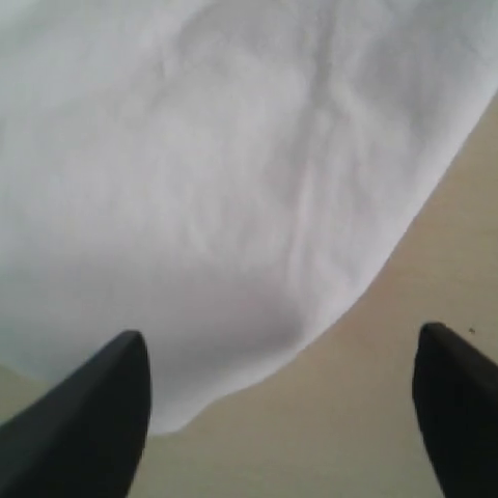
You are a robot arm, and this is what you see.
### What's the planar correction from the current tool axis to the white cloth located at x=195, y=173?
The alignment correction needed for the white cloth located at x=195, y=173 in the tool frame is 2.9 centimeters to the left and 3.1 centimeters up.

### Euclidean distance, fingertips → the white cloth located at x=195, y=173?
The fingertips are 7.8 centimeters from the white cloth located at x=195, y=173.

